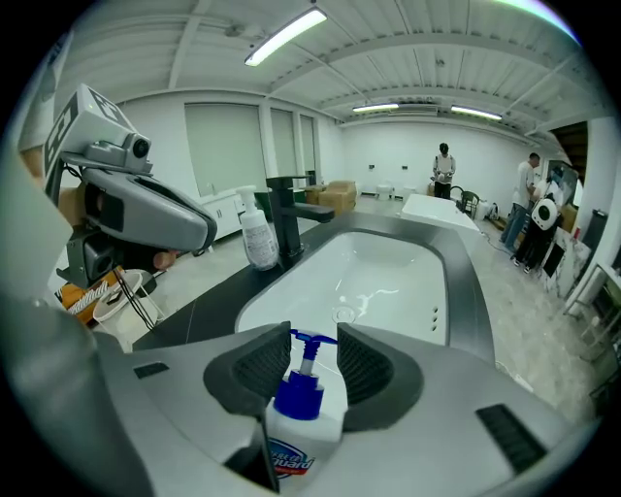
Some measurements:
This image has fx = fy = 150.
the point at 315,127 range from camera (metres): 3.457
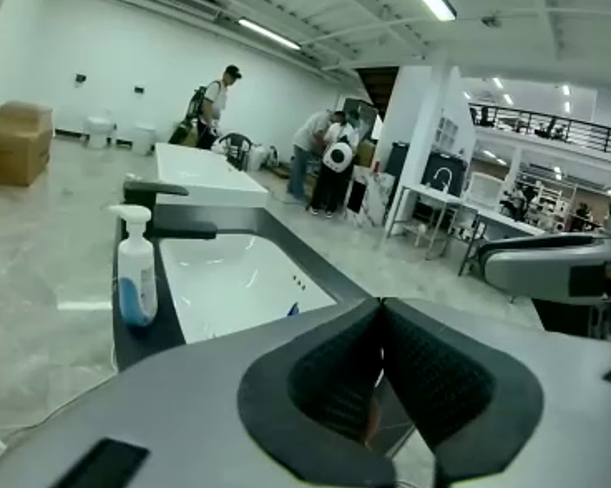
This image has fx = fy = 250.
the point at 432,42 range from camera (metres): 2.540
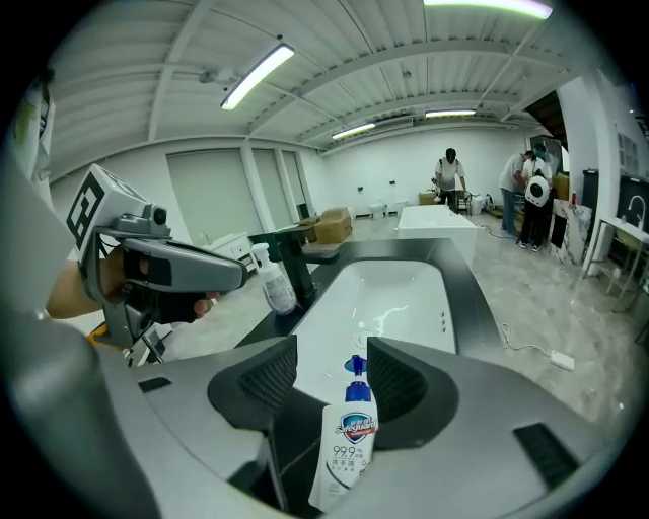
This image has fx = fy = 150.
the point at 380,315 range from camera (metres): 0.434
